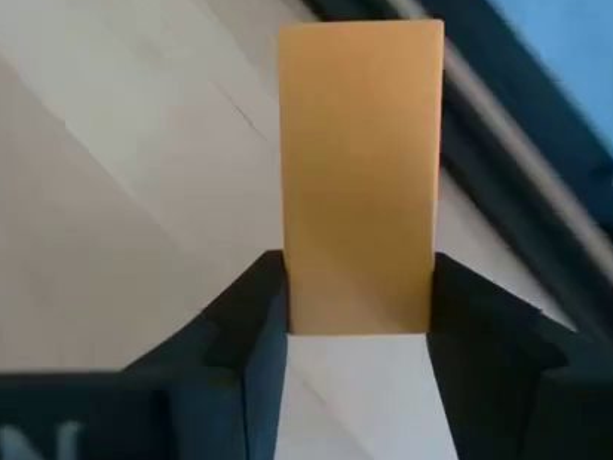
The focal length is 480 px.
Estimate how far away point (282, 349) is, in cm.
9.2
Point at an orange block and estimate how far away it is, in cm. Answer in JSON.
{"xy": [359, 67], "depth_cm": 8.9}
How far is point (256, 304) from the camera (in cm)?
8.1
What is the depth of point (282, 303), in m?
0.089
